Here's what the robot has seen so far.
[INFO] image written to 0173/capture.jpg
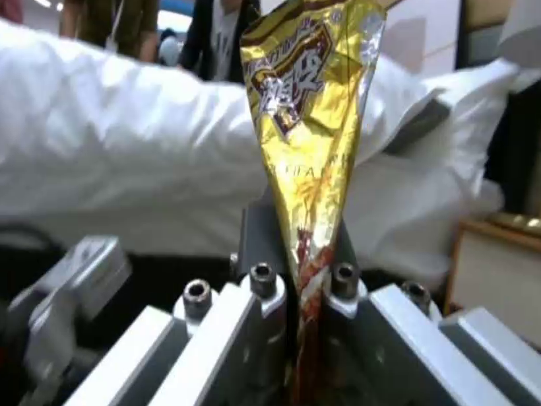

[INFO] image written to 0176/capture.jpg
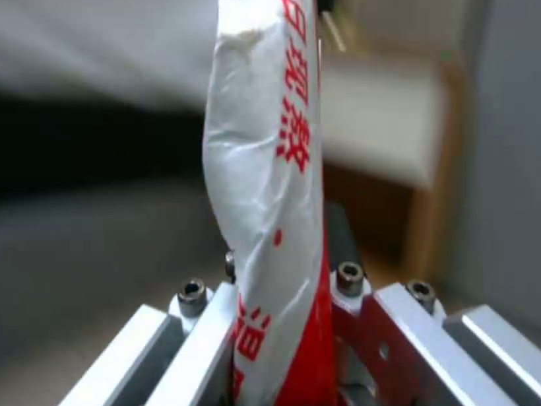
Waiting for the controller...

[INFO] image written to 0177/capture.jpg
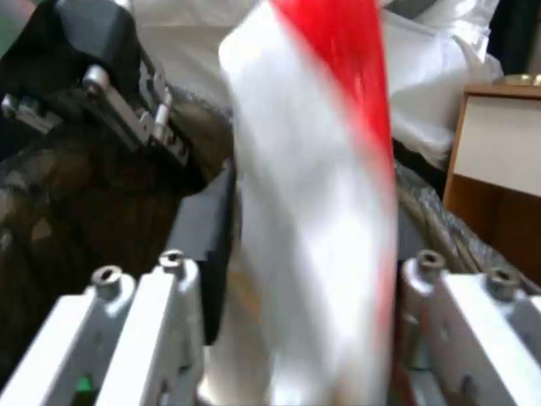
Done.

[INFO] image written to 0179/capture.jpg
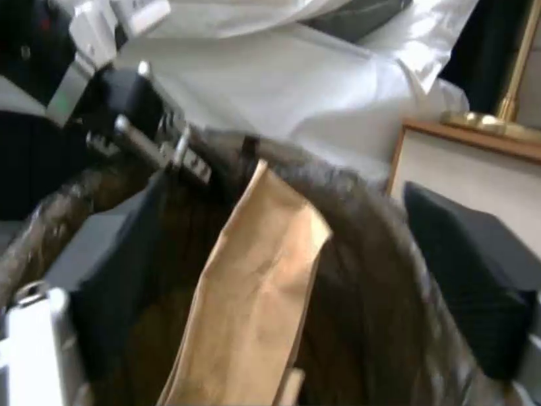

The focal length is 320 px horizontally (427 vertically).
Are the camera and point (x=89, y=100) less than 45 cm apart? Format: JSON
{"value": true}
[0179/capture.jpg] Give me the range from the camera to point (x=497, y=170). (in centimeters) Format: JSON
{"value_cm": 50.1}
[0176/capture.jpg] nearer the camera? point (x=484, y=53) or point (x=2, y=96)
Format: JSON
{"value": "point (x=2, y=96)"}
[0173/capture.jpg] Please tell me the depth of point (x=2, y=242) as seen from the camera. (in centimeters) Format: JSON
{"value_cm": 43.6}
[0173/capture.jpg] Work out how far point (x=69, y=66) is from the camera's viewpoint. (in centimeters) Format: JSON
{"value_cm": 40.2}
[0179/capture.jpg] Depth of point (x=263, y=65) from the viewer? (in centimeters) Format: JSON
{"value_cm": 55.7}
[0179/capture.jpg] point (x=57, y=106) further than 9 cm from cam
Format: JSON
{"value": true}
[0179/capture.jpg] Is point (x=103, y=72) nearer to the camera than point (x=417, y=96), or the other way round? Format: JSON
{"value": "point (x=103, y=72)"}
